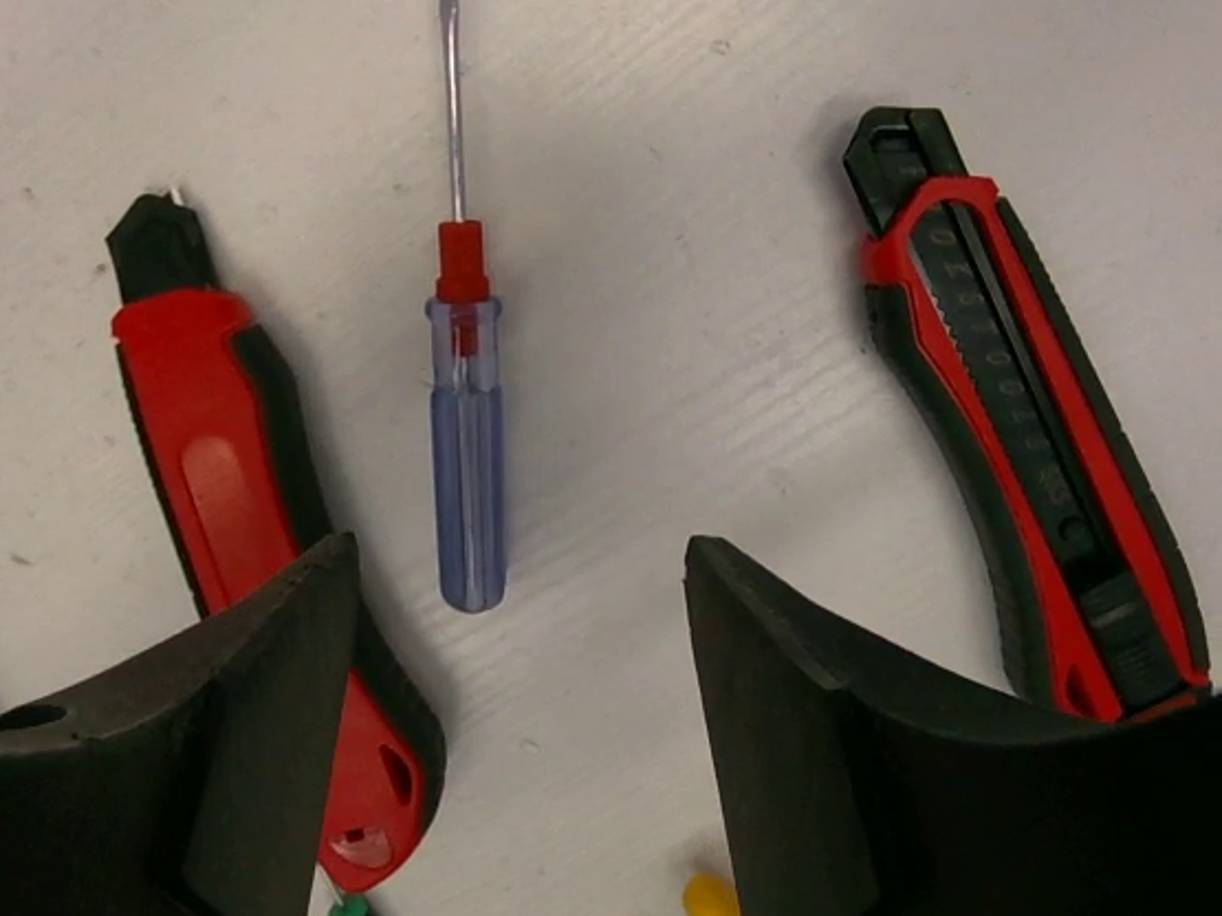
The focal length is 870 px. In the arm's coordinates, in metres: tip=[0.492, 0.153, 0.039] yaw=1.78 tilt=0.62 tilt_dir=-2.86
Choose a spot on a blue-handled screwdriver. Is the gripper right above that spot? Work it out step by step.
Blue-handled screwdriver: at (465, 401)
Going straight down, the gripper lands at: (529, 486)
Error right in the picture ≈ -0.013 m
Error up in the picture ≈ 0.021 m
Picture right, in the arm's axes = (cos(yaw), sin(yaw)) = (cos(1.78), sin(1.78)) = (-0.208, 0.978)
Picture up, in the arm's axes = (-sin(yaw), cos(yaw)) = (-0.978, -0.208)
Move = error right × picture right + error up × picture up = -0.013 × (-0.208, 0.978) + 0.021 × (-0.978, -0.208) = (-0.018, -0.017) m
Target = tip + move = (0.492, 0.153) + (-0.018, -0.017) = (0.474, 0.136) m
Distance to move = √((-0.018)² + (-0.017)²) = 0.025 m
Lined up (within 0.02 m)? 0.025 ≥ 0.02, so no
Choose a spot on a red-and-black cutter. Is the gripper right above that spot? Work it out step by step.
Red-and-black cutter: at (1097, 604)
Going straight down, the gripper lands at: (529, 486)
Error right in the picture ≈ 0.120 m
Error up in the picture ≈ -0.021 m
Picture right, in the arm's axes = (cos(yaw), sin(yaw)) = (cos(1.78), sin(1.78)) = (-0.208, 0.978)
Picture up, in the arm's axes = (-sin(yaw), cos(yaw)) = (-0.978, -0.208)
Move = error right × picture right + error up × picture up = 0.120 × (-0.208, 0.978) + (-0.021) × (-0.978, -0.208) = (-0.004, 0.122) m
Target = tip + move = (0.492, 0.153) + (-0.004, 0.122) = (0.488, 0.275) m
Distance to move = √((-0.004)² + 0.122²) = 0.122 m
Lined up (within 0.02 m)? 0.122 ≥ 0.02, so no
